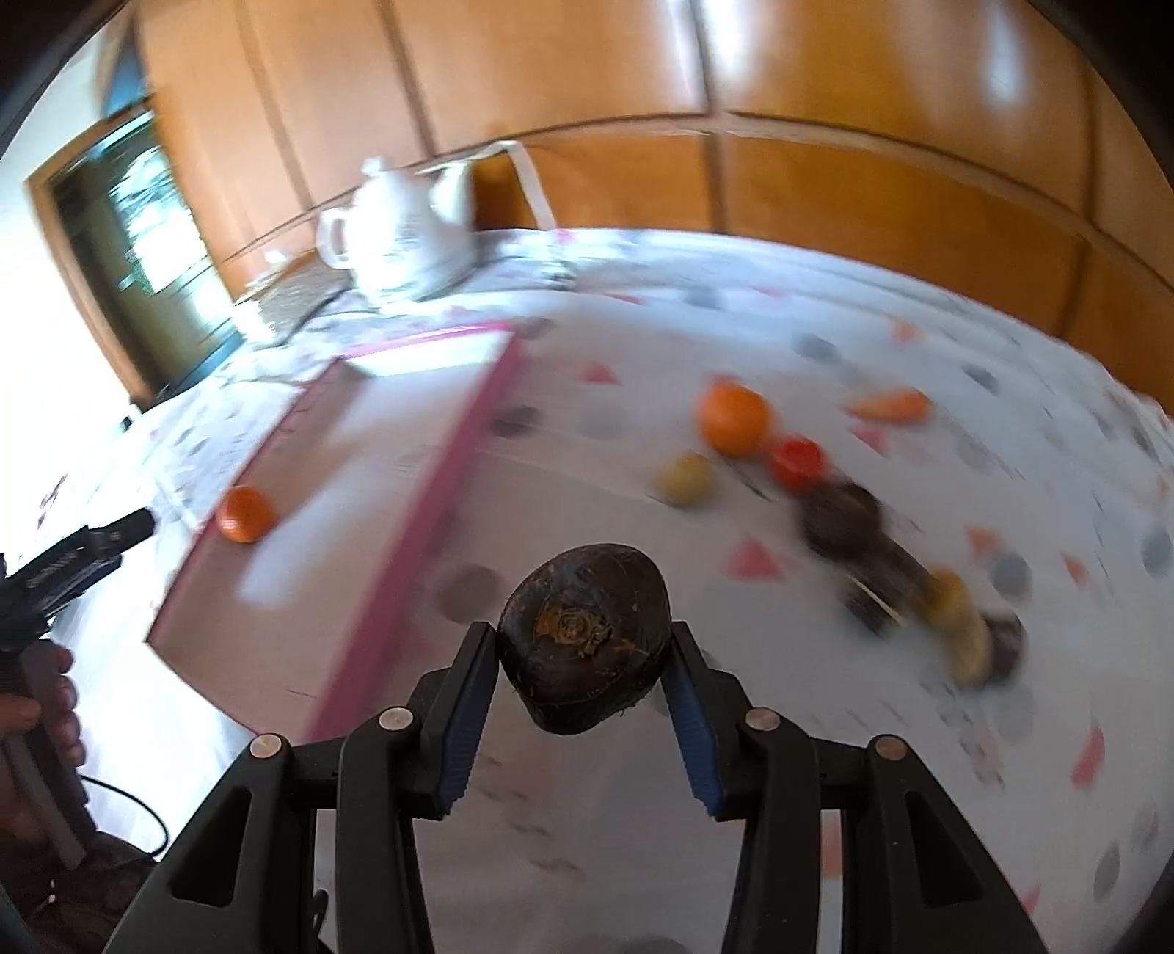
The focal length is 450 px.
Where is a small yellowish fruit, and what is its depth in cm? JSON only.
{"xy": [687, 479], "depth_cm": 20.7}
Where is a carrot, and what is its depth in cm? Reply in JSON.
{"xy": [888, 404], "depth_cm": 22.6}
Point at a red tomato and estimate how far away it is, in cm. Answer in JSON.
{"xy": [797, 459], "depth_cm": 20.2}
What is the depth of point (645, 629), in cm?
10.1
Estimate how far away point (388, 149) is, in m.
0.456
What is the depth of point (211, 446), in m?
0.394
